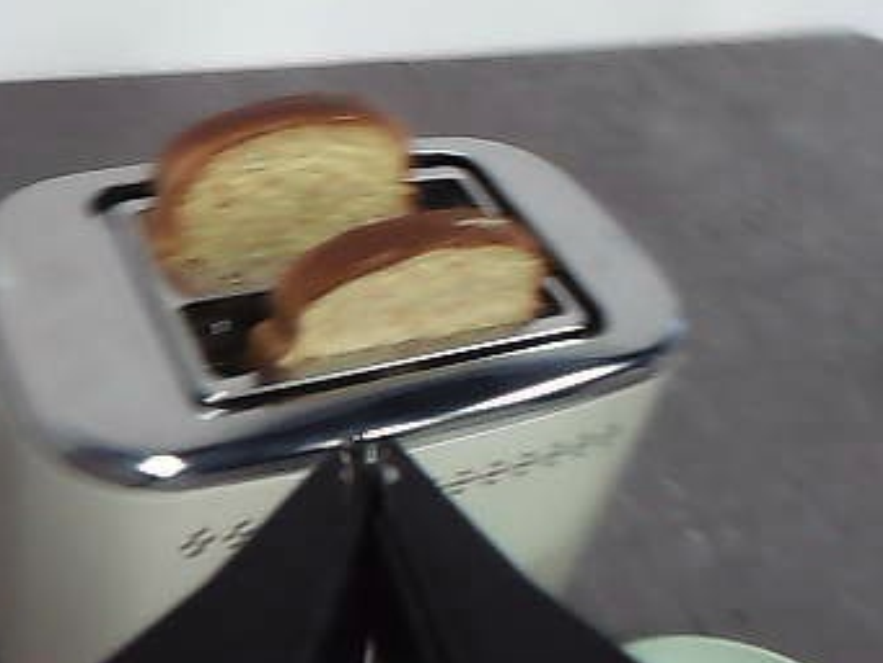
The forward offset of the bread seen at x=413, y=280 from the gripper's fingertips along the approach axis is 24.6 cm.
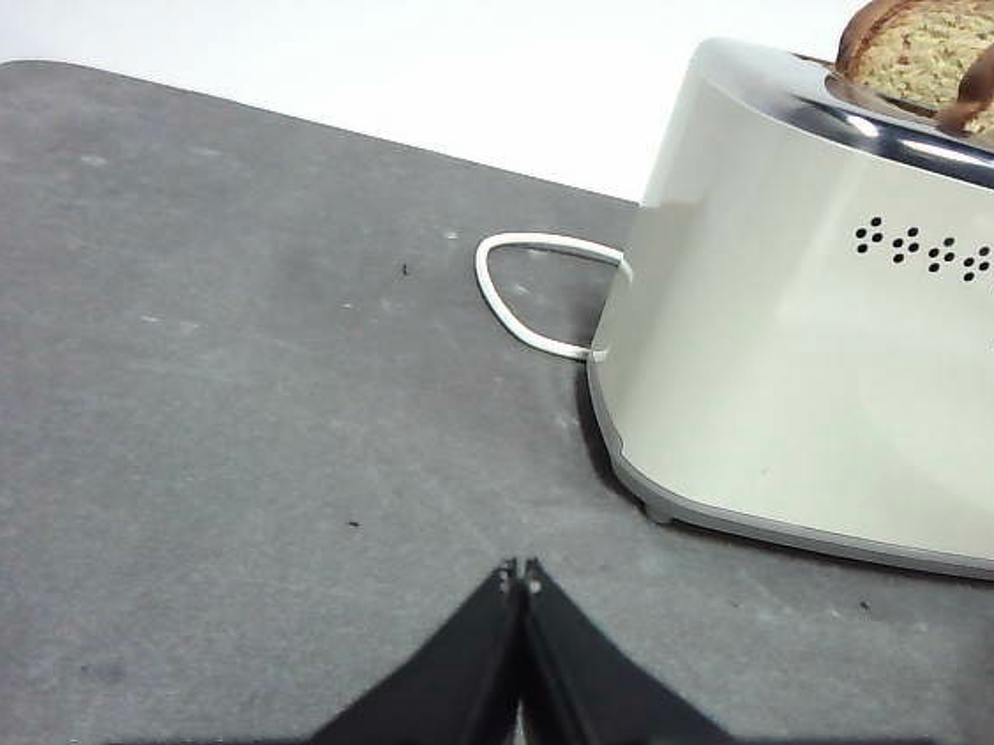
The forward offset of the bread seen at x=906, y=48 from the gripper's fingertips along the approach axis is 26.3 cm.
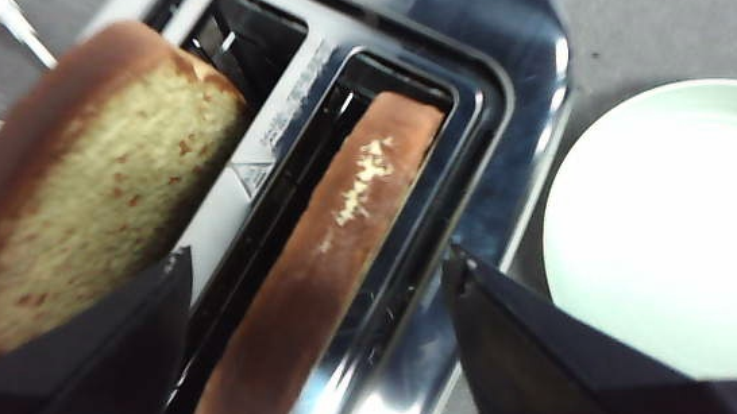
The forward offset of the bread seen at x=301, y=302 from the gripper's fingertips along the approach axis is 2.0 cm.
